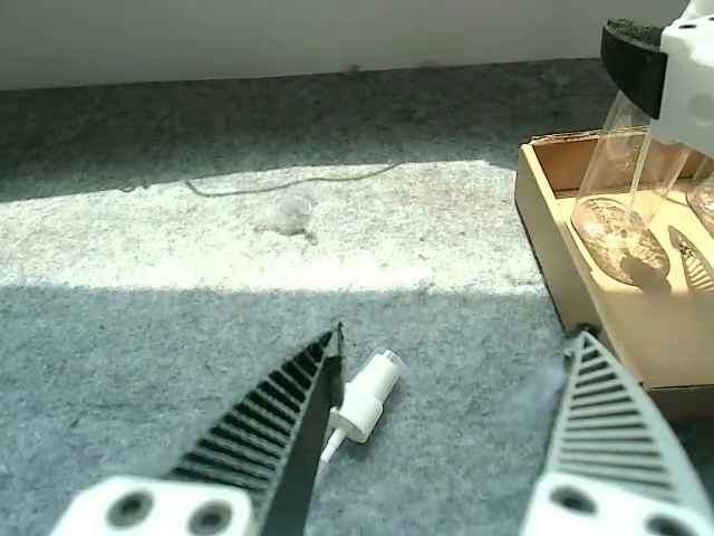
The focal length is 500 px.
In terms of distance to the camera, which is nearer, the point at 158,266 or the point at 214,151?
the point at 158,266

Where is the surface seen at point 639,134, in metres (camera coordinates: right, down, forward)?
(0.128, -0.060, 0.229)

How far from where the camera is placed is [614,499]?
0.071 metres

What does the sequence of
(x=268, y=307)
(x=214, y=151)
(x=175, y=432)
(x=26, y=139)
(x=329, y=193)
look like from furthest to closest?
(x=26, y=139)
(x=214, y=151)
(x=329, y=193)
(x=268, y=307)
(x=175, y=432)

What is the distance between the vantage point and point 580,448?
8.6 cm

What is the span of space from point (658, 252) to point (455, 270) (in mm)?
112

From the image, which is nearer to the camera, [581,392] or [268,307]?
[581,392]

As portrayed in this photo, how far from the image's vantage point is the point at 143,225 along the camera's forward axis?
0.331m

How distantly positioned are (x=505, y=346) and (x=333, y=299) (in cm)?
9.5

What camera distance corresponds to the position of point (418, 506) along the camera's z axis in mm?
214

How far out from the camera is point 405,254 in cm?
29.7

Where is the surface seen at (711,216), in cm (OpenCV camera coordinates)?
(20.5, -3.0, 29.2)

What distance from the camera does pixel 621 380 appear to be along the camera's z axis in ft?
0.333

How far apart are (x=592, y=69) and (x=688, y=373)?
257mm

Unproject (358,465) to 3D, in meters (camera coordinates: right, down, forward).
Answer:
(0.001, 0.088, 0.226)

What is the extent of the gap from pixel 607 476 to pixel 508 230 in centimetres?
23.4

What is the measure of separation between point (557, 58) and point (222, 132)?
0.887 ft

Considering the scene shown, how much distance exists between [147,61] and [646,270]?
1.315 ft

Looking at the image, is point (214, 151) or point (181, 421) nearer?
point (181, 421)

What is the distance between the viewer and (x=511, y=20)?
1.259 feet

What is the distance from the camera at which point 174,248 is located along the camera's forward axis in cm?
31.5

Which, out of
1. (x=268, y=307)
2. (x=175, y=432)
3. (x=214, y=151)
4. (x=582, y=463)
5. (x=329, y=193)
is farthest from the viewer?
(x=214, y=151)

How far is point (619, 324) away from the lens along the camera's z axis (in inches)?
10.09
